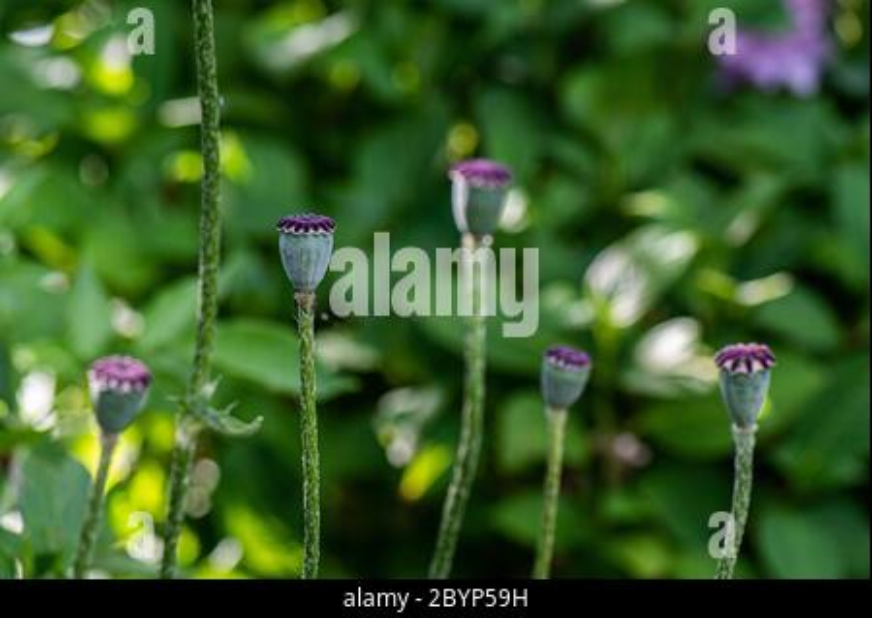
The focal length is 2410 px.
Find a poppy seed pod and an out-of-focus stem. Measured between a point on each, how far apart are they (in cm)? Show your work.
Poppy seed pod: pixel (745, 380), depth ~ 72.9 cm
Out-of-focus stem: pixel (551, 494), depth ~ 80.2 cm
Gap across the image ~ 6.8 cm
Depth gap = 80.2 - 72.9 = 7.3 cm
Total distance = sqrt(gap across the image**2 + depth gap**2) = sqrt(6.8**2 + 7.3**2) = 10.0 cm
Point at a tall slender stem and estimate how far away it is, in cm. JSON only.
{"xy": [469, 425], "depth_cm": 80.1}
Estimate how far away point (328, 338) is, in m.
1.168
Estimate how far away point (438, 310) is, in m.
1.088
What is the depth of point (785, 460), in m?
1.098
